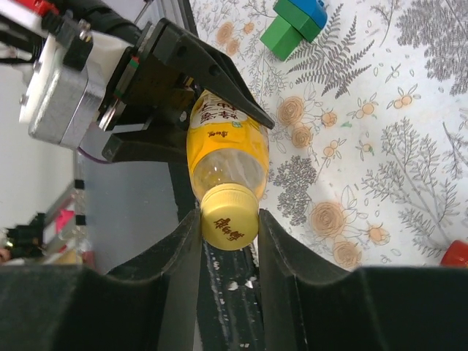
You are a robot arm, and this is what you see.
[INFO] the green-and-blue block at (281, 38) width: 44mm.
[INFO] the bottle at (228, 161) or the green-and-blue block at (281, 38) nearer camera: The bottle.
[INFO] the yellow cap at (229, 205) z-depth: 141mm.
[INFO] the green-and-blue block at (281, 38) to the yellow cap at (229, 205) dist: 299mm.
